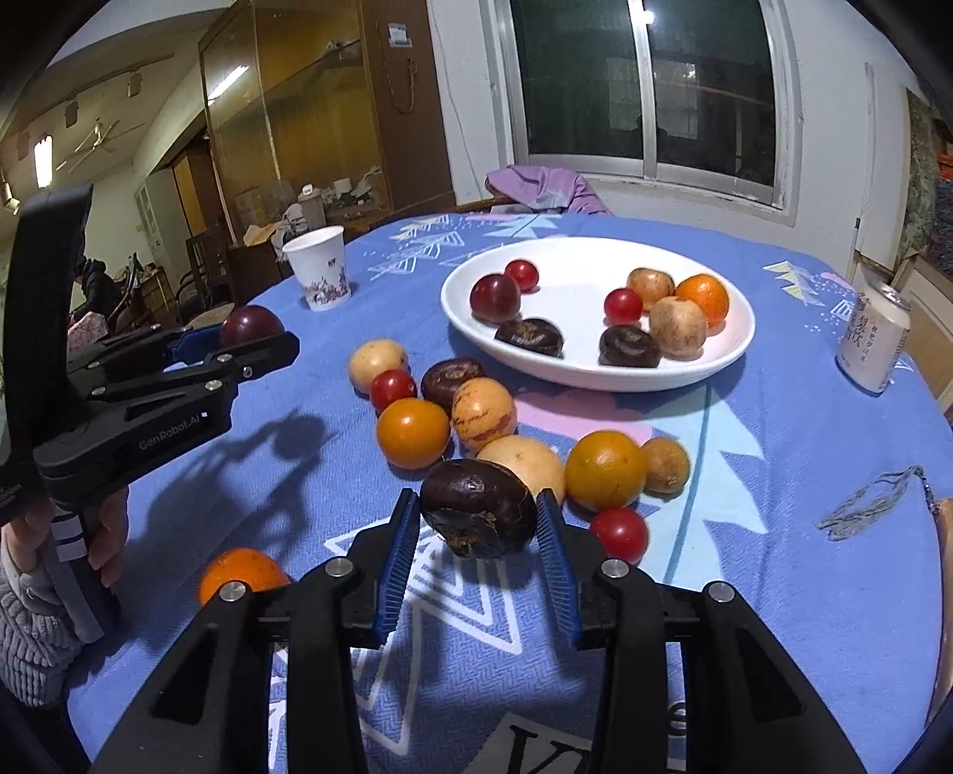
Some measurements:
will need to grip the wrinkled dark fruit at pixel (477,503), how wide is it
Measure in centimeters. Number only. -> 3.6
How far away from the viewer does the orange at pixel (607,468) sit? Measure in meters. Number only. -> 0.142
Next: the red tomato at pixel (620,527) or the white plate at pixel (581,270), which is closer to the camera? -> red tomato
